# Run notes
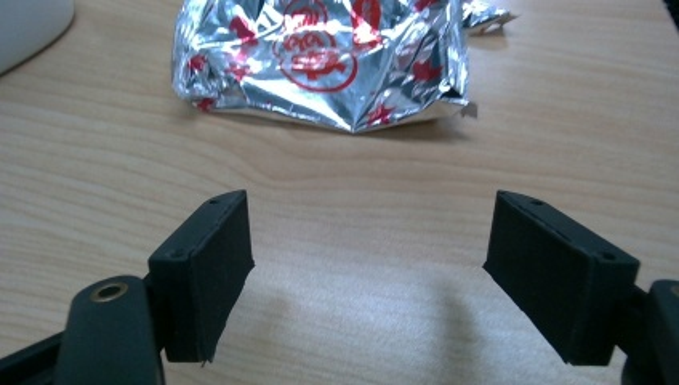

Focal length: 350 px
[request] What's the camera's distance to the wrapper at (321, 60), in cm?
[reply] 17.1
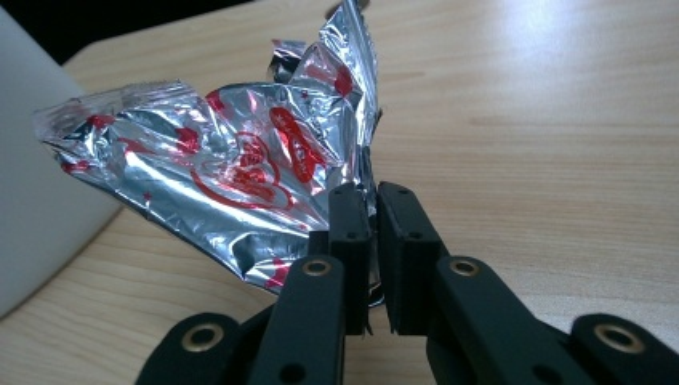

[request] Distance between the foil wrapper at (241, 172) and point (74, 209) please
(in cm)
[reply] 18.4
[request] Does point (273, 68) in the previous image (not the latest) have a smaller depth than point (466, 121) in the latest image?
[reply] yes
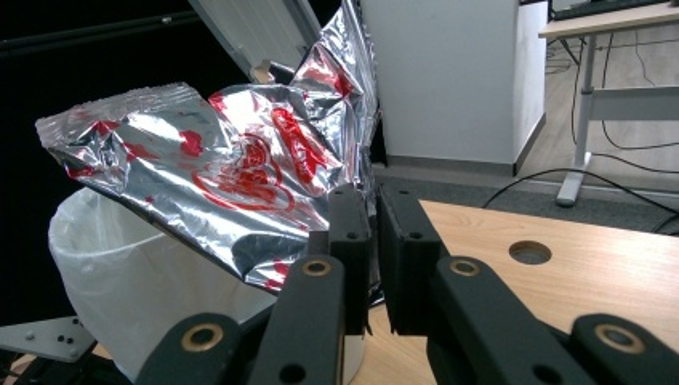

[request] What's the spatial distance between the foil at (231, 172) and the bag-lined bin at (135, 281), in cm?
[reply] 11.8
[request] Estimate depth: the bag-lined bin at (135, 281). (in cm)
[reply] 19.5
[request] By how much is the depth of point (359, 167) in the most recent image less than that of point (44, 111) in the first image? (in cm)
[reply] 5.2
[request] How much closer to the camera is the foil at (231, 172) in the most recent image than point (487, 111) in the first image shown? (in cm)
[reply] 4.3
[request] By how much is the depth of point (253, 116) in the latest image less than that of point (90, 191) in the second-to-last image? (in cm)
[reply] 9.9
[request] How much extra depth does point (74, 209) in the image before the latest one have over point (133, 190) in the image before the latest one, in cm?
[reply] 12.0
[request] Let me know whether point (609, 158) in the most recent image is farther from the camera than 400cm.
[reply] no
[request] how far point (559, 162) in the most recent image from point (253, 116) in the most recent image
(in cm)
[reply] 209.1
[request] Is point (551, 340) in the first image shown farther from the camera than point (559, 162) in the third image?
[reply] no
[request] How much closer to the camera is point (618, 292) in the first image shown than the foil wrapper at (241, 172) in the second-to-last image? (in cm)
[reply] 6.1
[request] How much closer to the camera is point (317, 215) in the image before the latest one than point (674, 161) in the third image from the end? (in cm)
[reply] 3.4
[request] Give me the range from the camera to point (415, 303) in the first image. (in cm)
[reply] 11.8
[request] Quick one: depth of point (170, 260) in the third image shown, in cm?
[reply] 20.0
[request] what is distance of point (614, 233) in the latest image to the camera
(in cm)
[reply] 45.0
